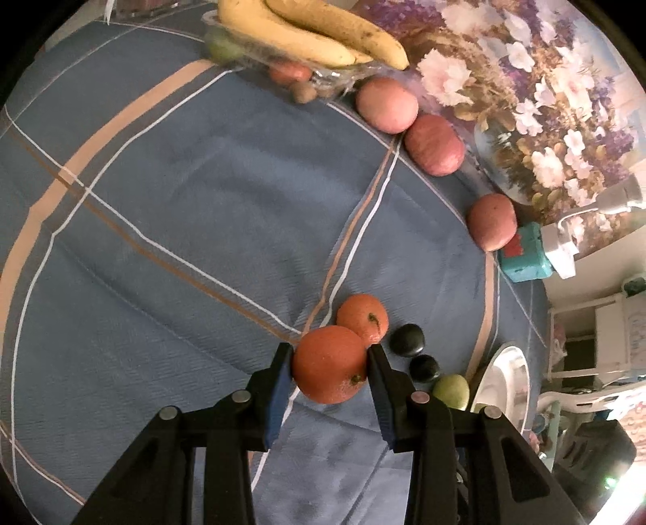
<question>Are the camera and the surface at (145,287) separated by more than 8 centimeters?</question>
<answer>yep</answer>
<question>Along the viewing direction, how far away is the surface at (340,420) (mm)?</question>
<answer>approximately 159 millimeters</answer>
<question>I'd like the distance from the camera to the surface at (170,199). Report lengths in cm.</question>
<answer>approximately 13.1 centimeters</answer>
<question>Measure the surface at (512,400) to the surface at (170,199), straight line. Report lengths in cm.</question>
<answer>approximately 49.5 centimeters</answer>
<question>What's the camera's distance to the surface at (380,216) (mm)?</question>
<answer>approximately 210 millimeters</answer>
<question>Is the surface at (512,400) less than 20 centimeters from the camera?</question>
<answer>nope</answer>
